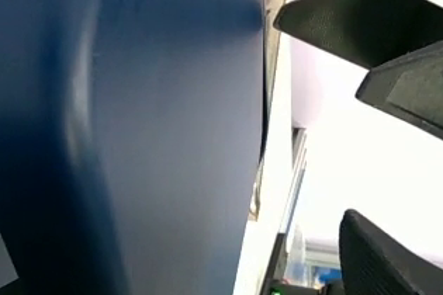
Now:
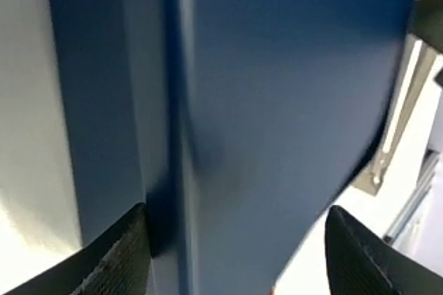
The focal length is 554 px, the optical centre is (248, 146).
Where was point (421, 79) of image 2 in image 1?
[268, 82]
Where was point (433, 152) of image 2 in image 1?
[300, 129]
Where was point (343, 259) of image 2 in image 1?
on the gripper
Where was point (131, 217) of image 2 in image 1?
on the gripper
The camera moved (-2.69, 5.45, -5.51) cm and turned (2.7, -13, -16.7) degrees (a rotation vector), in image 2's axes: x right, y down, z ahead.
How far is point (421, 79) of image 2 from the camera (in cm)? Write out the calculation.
Match in image 1: (268, 82)
Lens distortion: small
Corrected for the turn = (268, 82) rotated by (-2.7, 13, 16.7) degrees = (410, 134)
Shift in y = 134 − 79 = 55 px
Pixels from centre = 134 − 146 = -12 px
Depth = (focal length × move down − pixels from centre × move ahead) ÷ shift = (554 × 5.45 − (-12) × (-5.51)) ÷ 55 = (3019.3 − 66.12) ÷ 55 = 2953.18 ÷ 55 = 53.7 cm
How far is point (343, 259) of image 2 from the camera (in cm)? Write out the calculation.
Match in image 1: it moves with the camera, so can't triangulate
Depth ≈ 10.9 cm
